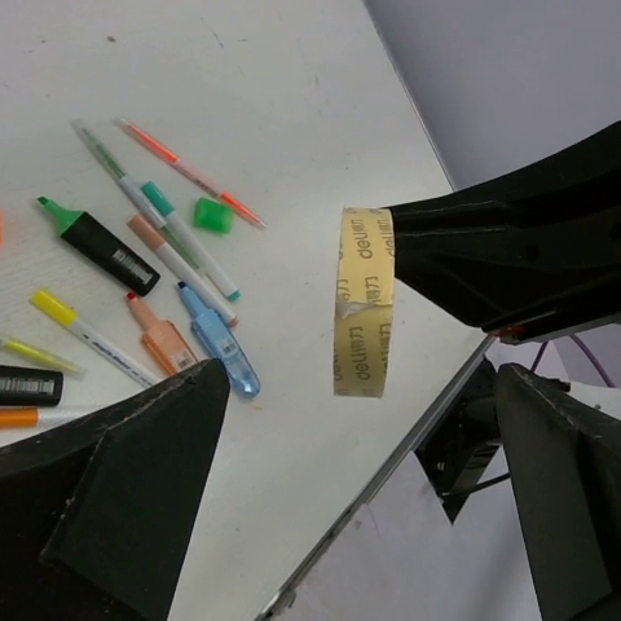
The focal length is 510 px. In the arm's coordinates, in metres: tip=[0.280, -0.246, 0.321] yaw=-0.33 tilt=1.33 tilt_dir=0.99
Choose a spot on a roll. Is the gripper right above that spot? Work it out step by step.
Roll: pixel (364, 298)
Going straight down, the gripper lands at: (67, 441)
Offset right in the image ≈ 0.002 m
Offset up in the image ≈ 0.024 m
Image right, in the arm's axes = (cos(yaw), sin(yaw)) = (cos(-0.33), sin(-0.33)) = (0.946, -0.324)
Image up, in the arm's axes = (-sin(yaw), cos(yaw)) = (0.324, 0.946)
Move = offset right × image right + offset up × image up = 0.002 × (0.946, -0.324) + 0.024 × (0.324, 0.946) = (0.010, 0.022) m
Goal = tip + move = (0.280, -0.246) + (0.010, 0.022) = (0.290, -0.224) m
Length of the move = √(0.010² + 0.022²) = 0.024 m
Lined up (within 0.02 m)? 0.024 ≥ 0.02, so no
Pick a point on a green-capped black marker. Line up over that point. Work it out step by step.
Green-capped black marker: pixel (96, 247)
Going straight down, the gripper lands at: (67, 441)
Offset right in the image ≈ -0.012 m, after correcting for the viewing angle (in raw pixels, the point is right of the landing spot)
Offset up in the image ≈ 0.141 m
Image right, in the arm's axes = (cos(yaw), sin(yaw)) = (cos(-0.33), sin(-0.33)) = (0.946, -0.324)
Image up, in the arm's axes = (-sin(yaw), cos(yaw)) = (0.324, 0.946)
Move = offset right × image right + offset up × image up = -0.012 × (0.946, -0.324) + 0.141 × (0.324, 0.946) = (0.034, 0.137) m
Goal = tip + move = (0.280, -0.246) + (0.034, 0.137) = (0.314, -0.109) m
Length of the move = √(0.034² + 0.137²) = 0.141 m
Lined up already (within 0.02 m)? 0.141 ≥ 0.02, so no
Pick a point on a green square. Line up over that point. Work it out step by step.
Green square: pixel (212, 214)
Going straight down, the gripper lands at: (67, 441)
Offset right in the image ≈ 0.075 m
Offset up in the image ≈ 0.205 m
Image right, in the arm's axes = (cos(yaw), sin(yaw)) = (cos(-0.33), sin(-0.33)) = (0.946, -0.324)
Image up, in the arm's axes = (-sin(yaw), cos(yaw)) = (0.324, 0.946)
Move = offset right × image right + offset up × image up = 0.075 × (0.946, -0.324) + 0.205 × (0.324, 0.946) = (0.137, 0.170) m
Goal = tip + move = (0.280, -0.246) + (0.137, 0.170) = (0.417, -0.076) m
Length of the move = √(0.137² + 0.170²) = 0.218 m
Lined up already (within 0.02 m)? 0.218 ≥ 0.02, so no
